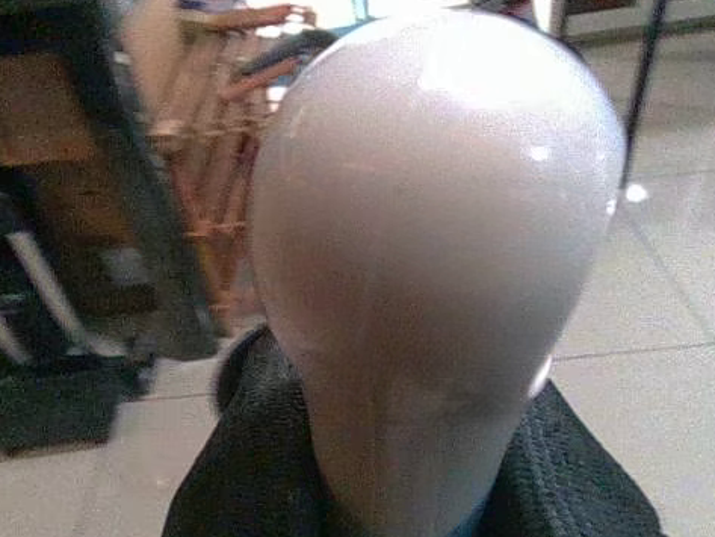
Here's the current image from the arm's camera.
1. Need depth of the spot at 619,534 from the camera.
5.6 centimeters
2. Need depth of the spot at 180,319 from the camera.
112.0 centimeters
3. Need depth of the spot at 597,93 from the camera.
6.7 centimeters
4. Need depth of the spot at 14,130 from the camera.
96.6 centimeters
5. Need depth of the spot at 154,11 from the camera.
109.3 centimeters
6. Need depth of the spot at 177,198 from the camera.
99.8 centimeters
